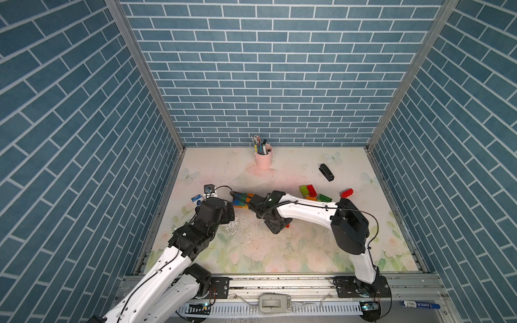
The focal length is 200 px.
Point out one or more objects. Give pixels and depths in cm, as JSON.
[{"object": "white handheld device", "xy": [268, 303], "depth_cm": 70.0}, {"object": "black stapler", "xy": [329, 176], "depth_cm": 106.7}, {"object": "pink pen cup", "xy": [264, 161], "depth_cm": 108.9}, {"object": "pens in cup", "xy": [262, 150], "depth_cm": 106.9}]
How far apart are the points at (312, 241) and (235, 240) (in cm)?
33.9
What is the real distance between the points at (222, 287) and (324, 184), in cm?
68.5
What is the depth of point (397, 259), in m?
0.829
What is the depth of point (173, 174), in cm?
116.5
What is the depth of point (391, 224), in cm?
92.8
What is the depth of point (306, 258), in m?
0.826
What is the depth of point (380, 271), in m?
0.796
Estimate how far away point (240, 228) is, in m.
0.904
